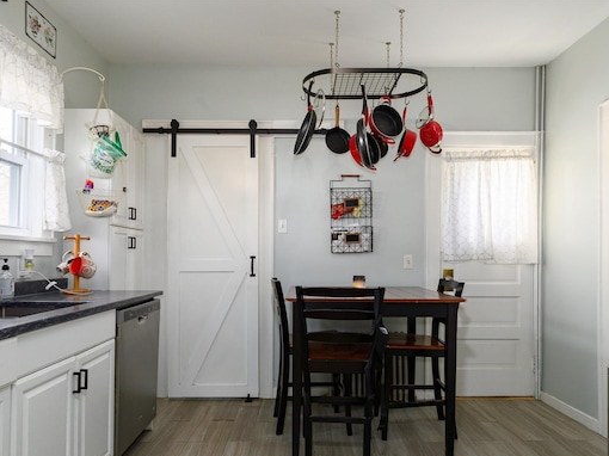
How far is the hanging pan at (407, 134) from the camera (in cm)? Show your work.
Edges: (406, 105), (396, 161)
True span ~ 36.9 cm
Span in the image = sqrt((406 - 396)**2 + (161 - 105)**2) = 57 px
Focal length ~ 460 px
Distance = focal length * true span / span in the image = 460 * 36.9 / 57 = 297.8 cm
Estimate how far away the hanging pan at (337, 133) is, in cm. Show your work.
Edges: (334, 109), (349, 149)
True span ~ 29.6 cm
Span in the image = sqrt((349 - 334)**2 + (149 - 109)**2) = 43 px
Distance = focal length * true span / span in the image = 460 * 29.6 / 43 = 316.7 cm
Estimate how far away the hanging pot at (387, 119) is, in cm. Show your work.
Edges: (375, 105), (398, 137)
True span ~ 24.0 cm
Span in the image = sqrt((398 - 375)**2 + (137 - 105)**2) = 39 px
Distance = focal length * true span / span in the image = 460 * 24.0 / 39 = 283.1 cm
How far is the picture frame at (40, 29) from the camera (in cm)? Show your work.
Edges: (25, 1), (55, 58)
True span ~ 39.0 cm
Span in the image = sqrt((55 - 25)**2 + (58 - 1)**2) = 64 px
Distance = focal length * true span / span in the image = 460 * 39.0 / 64 = 280.3 cm
